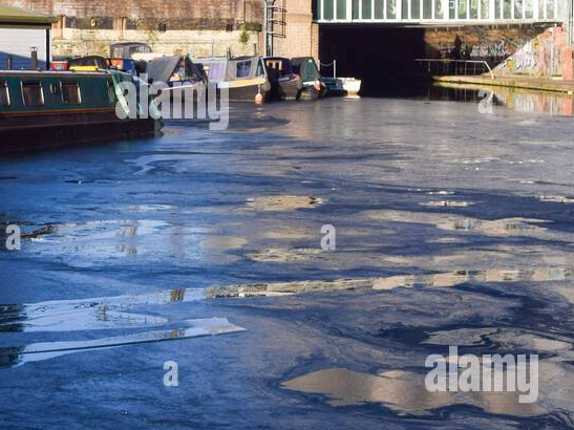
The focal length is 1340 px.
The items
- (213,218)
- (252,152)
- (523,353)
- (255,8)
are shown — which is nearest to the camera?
(523,353)

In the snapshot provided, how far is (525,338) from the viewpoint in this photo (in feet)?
35.1

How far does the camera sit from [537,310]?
38.7ft

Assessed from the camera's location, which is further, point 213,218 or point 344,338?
point 213,218

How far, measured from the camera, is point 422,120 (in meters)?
42.2

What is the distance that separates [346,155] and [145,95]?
28.1ft

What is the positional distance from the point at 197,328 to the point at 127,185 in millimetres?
12341

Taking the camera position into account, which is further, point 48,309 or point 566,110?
point 566,110

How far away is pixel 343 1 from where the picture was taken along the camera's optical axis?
7444 cm

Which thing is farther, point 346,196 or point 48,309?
point 346,196

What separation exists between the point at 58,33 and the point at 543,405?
6279 cm

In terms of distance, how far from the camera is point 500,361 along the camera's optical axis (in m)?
9.82

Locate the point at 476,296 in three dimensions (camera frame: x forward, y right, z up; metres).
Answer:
(12.44, 1.72, -0.73)

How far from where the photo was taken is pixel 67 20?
68998mm

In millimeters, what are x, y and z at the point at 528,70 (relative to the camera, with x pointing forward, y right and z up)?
(75937, 13399, 8070)

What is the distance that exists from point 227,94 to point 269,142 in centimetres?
2023

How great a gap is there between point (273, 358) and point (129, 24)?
62151 millimetres

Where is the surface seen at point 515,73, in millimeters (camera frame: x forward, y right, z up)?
(74935, 12540, 7794)

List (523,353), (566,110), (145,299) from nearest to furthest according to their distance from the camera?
(523,353), (145,299), (566,110)

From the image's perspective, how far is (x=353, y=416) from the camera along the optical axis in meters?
8.34

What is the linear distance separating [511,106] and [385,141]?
1771cm

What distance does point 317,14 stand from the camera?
7460cm

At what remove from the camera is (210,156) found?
2898 cm
